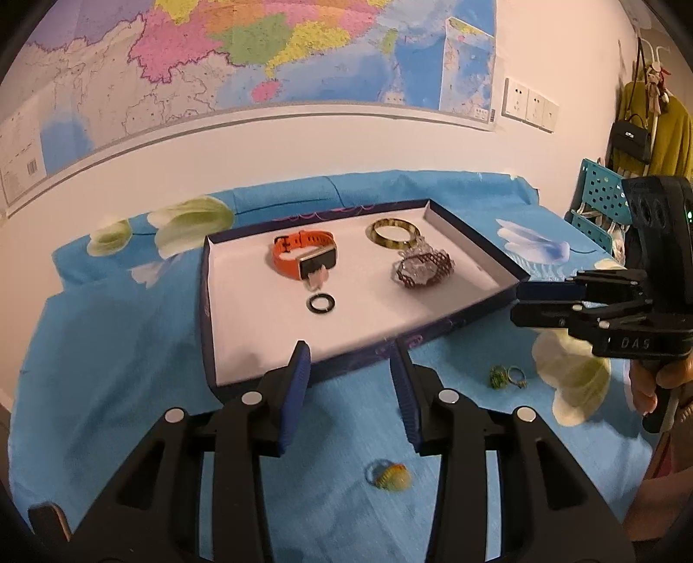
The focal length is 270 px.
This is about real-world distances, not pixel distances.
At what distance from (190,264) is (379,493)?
0.275 metres

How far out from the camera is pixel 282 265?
0.246 meters

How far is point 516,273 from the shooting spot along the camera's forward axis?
0.800 ft

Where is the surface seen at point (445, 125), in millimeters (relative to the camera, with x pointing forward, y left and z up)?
(383, -167, 265)

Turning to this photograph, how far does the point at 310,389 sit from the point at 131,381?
14.6cm

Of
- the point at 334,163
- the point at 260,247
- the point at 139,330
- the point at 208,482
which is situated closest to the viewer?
the point at 208,482

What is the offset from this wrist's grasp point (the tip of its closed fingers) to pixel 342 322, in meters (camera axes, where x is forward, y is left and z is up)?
(0.085, 0.005, -0.001)

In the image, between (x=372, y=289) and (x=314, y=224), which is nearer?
(x=372, y=289)

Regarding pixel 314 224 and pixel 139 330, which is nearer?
pixel 139 330

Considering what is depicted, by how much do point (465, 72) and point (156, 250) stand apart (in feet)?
1.857

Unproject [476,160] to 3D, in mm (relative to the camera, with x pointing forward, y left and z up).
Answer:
(452, -255, 237)

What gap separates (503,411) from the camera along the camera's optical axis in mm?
153

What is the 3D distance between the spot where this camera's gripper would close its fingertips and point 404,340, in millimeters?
64

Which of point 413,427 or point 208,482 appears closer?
point 413,427

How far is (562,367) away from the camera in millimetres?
176

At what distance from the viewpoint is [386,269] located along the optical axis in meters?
0.271

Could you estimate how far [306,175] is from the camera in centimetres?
35.5

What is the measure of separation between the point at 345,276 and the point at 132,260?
299mm

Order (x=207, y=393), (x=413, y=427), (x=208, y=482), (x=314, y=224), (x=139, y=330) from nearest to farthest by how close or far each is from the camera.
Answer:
(x=413, y=427)
(x=208, y=482)
(x=207, y=393)
(x=139, y=330)
(x=314, y=224)

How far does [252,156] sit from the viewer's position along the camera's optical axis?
1.015 ft

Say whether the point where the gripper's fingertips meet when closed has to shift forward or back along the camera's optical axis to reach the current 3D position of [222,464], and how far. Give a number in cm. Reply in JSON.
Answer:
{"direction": "back", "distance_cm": 8.3}

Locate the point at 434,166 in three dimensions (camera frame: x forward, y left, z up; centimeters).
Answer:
(42.7, -15.1, 20.0)

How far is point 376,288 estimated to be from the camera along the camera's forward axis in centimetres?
24.8

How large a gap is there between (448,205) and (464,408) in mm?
437

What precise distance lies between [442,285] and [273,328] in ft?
0.543

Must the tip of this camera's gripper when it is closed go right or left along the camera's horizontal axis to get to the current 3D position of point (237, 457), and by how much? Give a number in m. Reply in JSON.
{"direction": "left", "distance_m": 0.027}

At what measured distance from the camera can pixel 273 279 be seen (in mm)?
249
